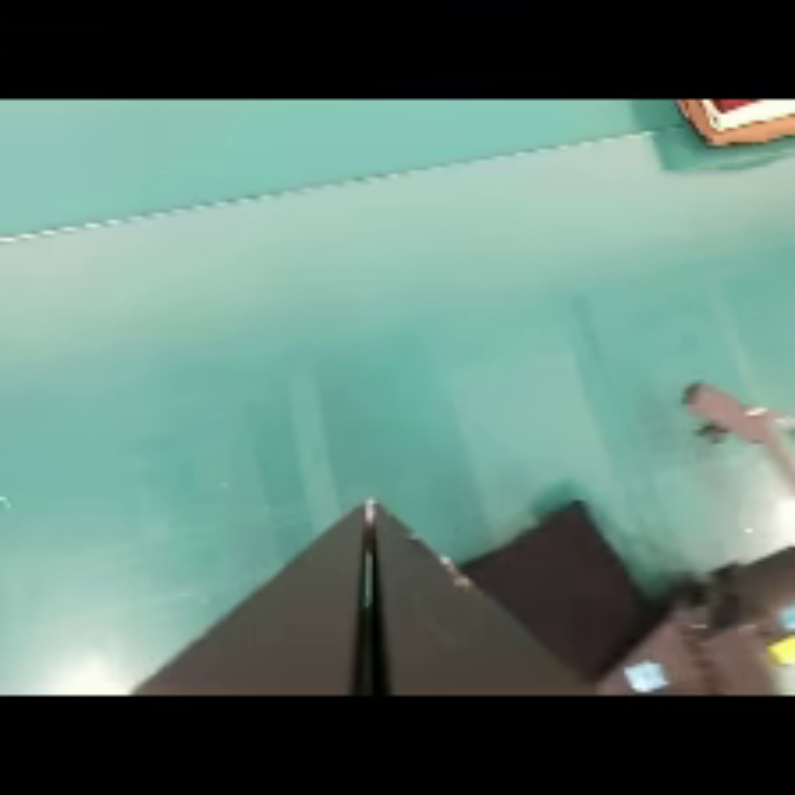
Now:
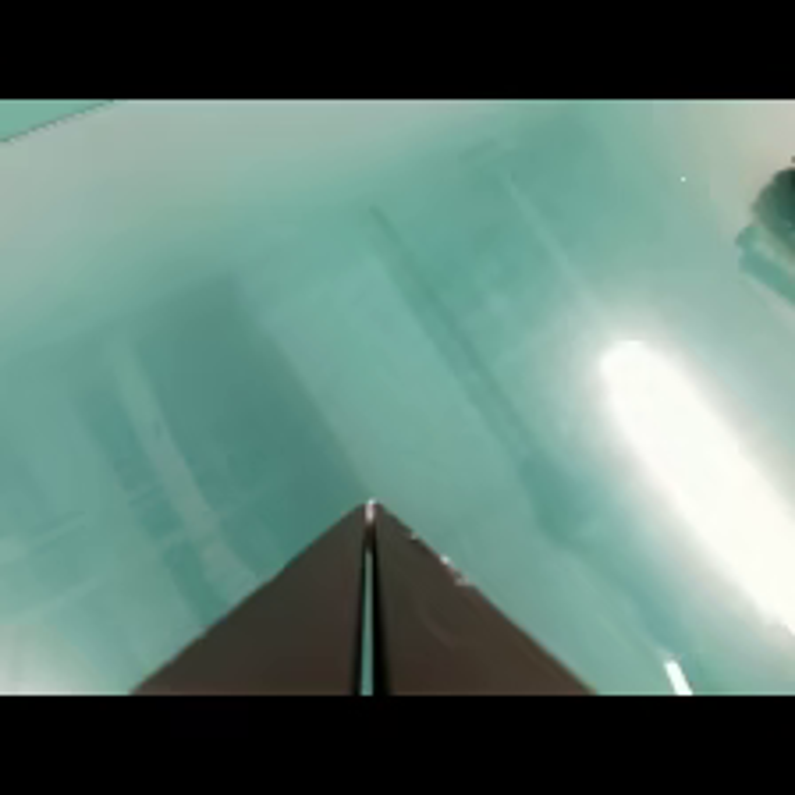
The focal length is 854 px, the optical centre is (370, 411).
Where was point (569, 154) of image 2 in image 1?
out of view
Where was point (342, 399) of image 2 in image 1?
[630, 488]
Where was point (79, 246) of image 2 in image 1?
[411, 291]
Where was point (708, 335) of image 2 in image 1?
out of view
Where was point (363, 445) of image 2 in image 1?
[644, 538]
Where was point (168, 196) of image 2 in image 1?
[497, 262]
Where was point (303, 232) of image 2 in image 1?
[616, 320]
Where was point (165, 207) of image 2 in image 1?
[492, 271]
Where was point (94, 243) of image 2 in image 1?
[424, 290]
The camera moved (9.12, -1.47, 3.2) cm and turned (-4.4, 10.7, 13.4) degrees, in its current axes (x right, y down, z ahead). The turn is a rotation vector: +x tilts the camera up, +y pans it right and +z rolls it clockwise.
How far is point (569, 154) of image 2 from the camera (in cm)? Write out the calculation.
Same point in image 1: out of view, so can't triangulate
Depth by eye ≈ 74.0 cm
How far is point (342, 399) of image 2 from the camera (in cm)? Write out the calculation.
Same point in image 1: (630, 488)
Lens distortion: small
Corrected for the turn = (630, 488) rotated by (4.4, -10.7, -13.4) degrees = (467, 379)
Parallax in x = 467 − 342 = 125 px
Pixels from centre = 467 − 370 = 97 px
Depth = (focal length × move right − pixels from centre × move ahead) ÷ parallax = (854 × 9.12 − 97 × 3.2) ÷ 125 = (7788.48 − 310.4) ÷ 125 = 7478.08 ÷ 125 = 59.8 cm
